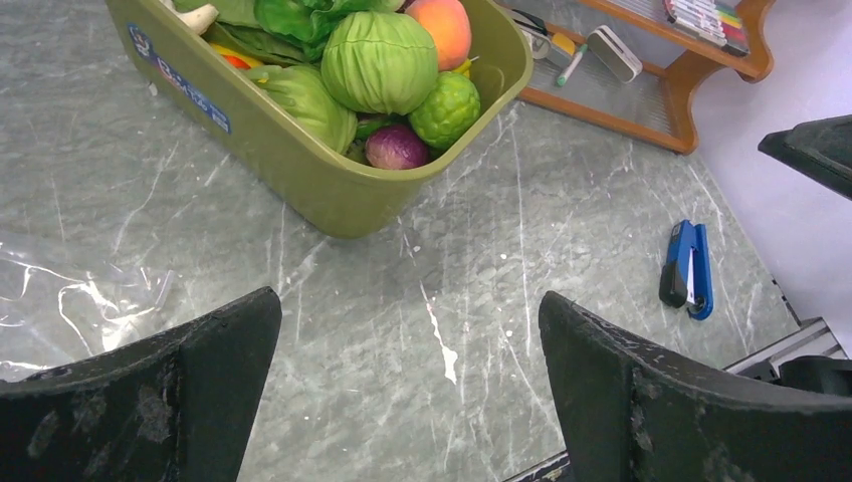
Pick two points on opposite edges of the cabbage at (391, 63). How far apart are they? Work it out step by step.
True size ≈ 9.4 cm
Endpoints: (323, 60), (437, 65)
Size in pixels = √((437 - 323)² + (65 - 60)²) = 114 px
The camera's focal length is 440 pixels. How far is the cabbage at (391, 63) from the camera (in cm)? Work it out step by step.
Depth = focal length × true size / size in pixels = 440 × 9.4 / 114 = 36.3 cm
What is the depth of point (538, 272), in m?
0.541
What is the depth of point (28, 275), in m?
0.356
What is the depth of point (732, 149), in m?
0.768
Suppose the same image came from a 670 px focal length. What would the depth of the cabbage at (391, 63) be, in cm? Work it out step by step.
Depth = focal length × true size / size in pixels = 670 × 9.4 / 114 = 55.2 cm
